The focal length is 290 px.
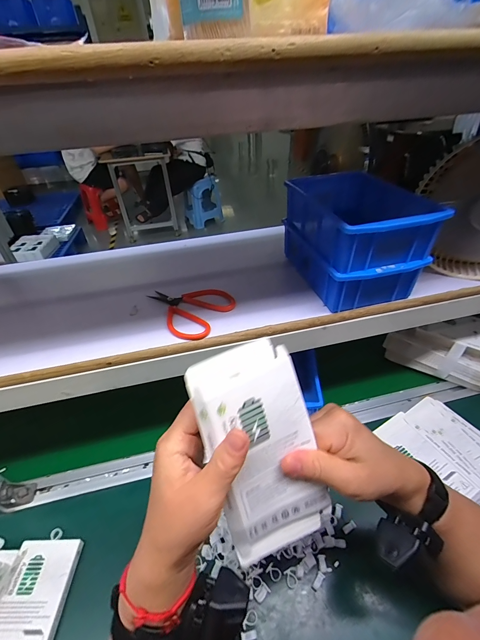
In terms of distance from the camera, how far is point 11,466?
490 mm

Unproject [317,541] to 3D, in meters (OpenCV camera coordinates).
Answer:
(0.101, 0.288, 0.382)

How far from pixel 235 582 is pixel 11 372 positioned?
312 mm

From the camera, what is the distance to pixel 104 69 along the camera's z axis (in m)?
0.164

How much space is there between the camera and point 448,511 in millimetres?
269

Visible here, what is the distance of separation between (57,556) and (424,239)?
59.8 centimetres

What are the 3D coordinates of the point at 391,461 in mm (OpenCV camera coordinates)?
(125, 117, 242)

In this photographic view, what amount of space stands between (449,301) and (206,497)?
1.398 ft

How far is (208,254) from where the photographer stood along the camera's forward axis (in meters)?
0.567

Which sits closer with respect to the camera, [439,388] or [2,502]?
[2,502]

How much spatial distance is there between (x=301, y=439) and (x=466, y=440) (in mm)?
395

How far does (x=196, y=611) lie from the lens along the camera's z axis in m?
0.229

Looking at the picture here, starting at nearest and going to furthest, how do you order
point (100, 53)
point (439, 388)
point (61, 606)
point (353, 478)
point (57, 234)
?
point (100, 53) → point (353, 478) → point (61, 606) → point (439, 388) → point (57, 234)

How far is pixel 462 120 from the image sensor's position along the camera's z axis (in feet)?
2.286

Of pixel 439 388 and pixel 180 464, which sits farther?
pixel 439 388

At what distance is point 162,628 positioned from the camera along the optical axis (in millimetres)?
204

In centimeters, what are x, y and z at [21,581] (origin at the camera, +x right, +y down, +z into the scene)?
(-26.6, 31.9, 35.8)

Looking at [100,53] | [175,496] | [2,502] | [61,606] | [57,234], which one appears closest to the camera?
[100,53]

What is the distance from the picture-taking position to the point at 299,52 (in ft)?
0.588

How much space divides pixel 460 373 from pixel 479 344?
2.37 inches

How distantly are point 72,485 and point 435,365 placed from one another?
2.172 ft

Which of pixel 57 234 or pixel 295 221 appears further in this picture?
pixel 57 234

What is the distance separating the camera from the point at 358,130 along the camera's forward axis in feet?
2.985
